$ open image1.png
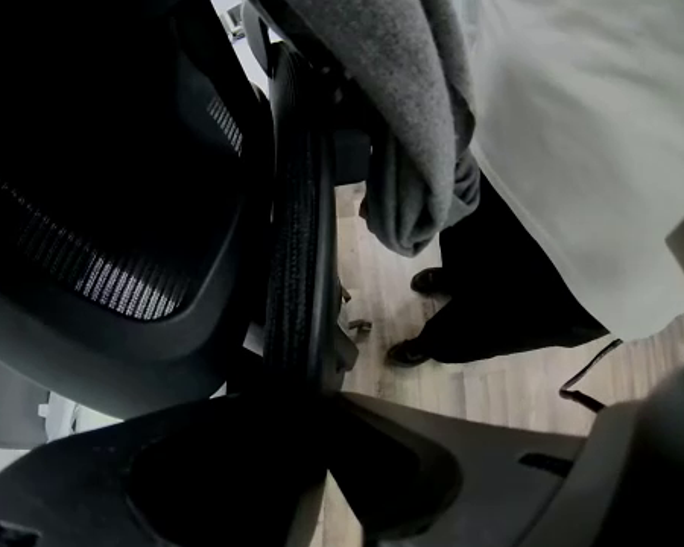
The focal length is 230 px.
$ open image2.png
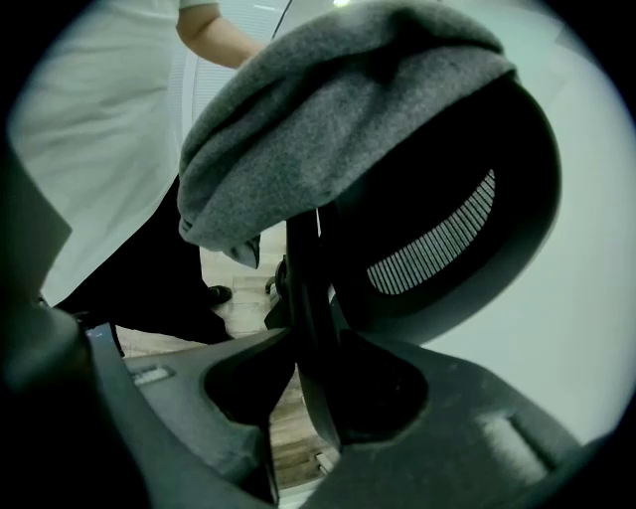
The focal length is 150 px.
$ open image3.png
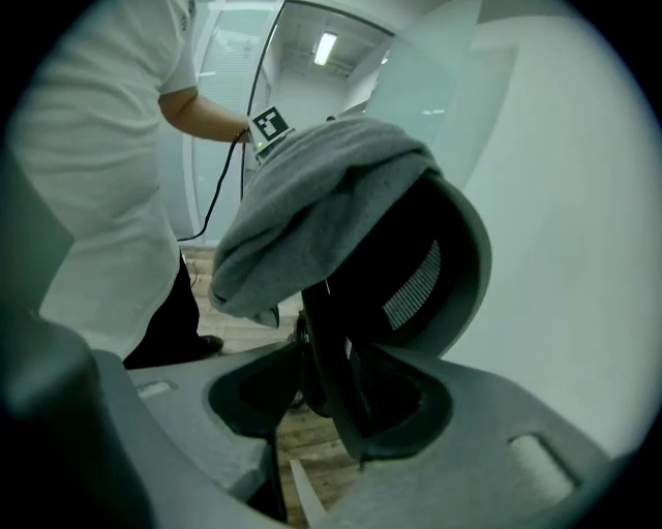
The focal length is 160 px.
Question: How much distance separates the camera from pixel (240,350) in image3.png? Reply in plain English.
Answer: Looks like 97.2 cm.

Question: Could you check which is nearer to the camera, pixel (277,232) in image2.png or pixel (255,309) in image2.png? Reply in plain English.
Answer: Pixel (255,309) in image2.png.

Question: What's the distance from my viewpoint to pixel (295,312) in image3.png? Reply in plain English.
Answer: It's 136.4 cm away.

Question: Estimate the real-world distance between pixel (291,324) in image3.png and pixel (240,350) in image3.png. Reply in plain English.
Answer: Just about 45.4 cm.

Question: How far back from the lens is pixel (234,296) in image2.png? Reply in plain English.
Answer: Estimated at 104.5 cm.

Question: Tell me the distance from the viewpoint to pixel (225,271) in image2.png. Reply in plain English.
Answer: The depth is 111.3 cm.

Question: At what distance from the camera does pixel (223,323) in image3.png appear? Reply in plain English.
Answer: 107.6 cm or so.

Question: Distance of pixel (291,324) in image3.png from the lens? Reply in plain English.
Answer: 126.1 cm.

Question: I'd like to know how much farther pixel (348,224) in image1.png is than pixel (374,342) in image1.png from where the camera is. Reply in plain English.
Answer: 33.0 cm, approximately.

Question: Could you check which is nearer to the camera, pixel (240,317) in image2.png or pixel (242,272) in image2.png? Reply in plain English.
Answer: It's pixel (240,317) in image2.png.

